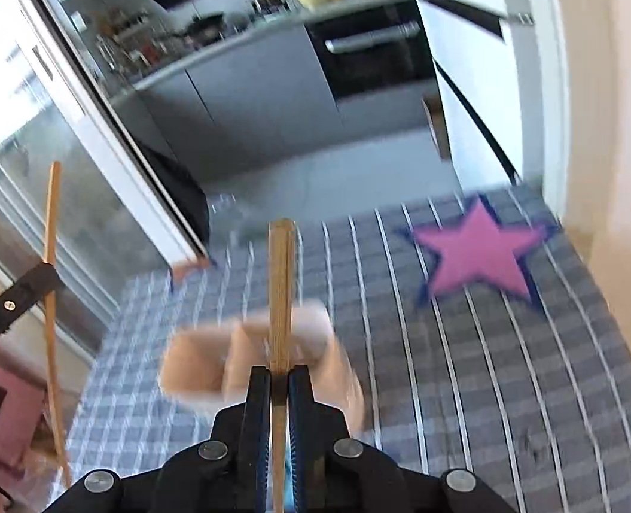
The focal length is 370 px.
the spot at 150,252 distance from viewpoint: 0.84 m
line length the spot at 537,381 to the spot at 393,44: 1.72 m
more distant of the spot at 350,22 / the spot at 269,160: the spot at 269,160
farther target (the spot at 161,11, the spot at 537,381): the spot at 161,11
